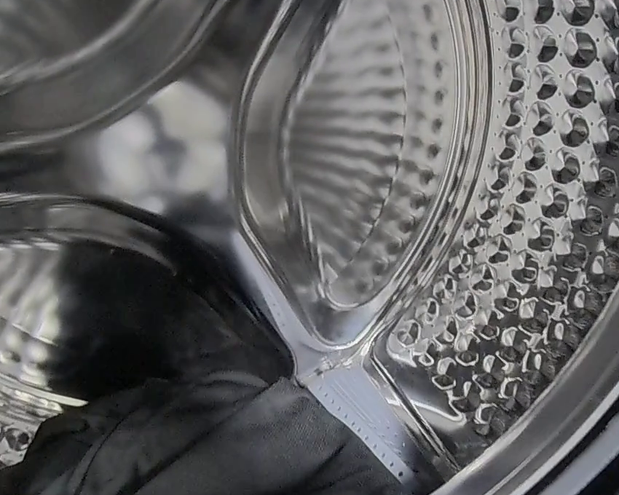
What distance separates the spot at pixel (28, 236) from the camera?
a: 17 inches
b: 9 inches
b
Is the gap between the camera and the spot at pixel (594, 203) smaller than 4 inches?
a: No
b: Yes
a
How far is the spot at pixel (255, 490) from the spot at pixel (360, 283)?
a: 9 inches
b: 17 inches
a
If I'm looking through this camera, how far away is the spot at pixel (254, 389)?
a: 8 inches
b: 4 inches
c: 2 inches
a
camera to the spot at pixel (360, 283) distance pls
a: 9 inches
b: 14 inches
b
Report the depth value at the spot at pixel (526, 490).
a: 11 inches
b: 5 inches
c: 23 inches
b
